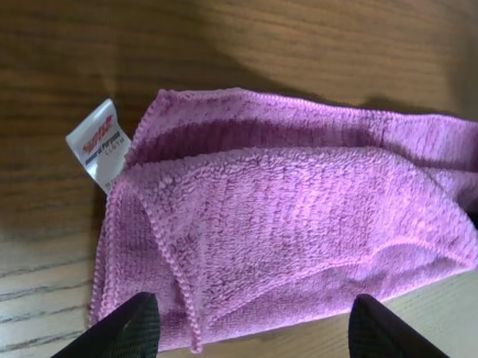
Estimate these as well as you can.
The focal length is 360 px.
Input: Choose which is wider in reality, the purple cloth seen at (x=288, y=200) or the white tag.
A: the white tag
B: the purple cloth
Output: B
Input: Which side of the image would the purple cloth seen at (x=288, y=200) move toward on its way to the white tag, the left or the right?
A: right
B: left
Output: B
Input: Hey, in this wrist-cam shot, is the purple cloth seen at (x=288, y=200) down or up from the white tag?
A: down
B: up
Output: A
